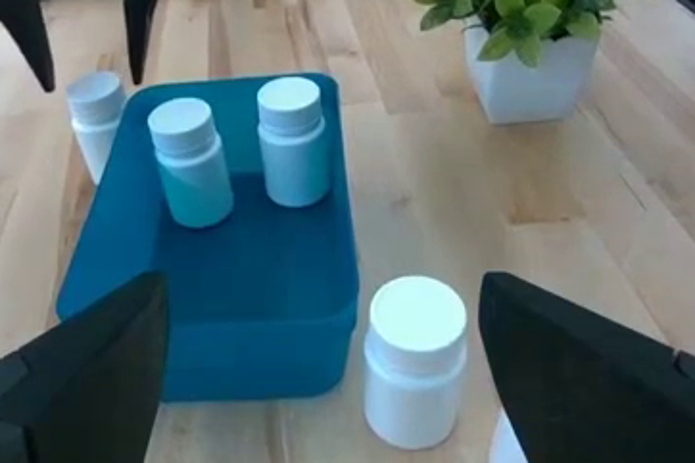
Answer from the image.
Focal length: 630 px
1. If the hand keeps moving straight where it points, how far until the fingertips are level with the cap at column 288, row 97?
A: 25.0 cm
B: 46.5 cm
A
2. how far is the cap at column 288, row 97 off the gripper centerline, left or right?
Left: 0.1 cm.
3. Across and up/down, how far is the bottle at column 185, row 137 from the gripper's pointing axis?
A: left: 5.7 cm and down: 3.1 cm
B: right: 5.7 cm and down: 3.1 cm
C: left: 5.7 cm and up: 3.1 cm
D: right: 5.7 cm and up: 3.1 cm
A
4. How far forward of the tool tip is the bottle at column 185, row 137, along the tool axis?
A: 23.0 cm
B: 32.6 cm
A
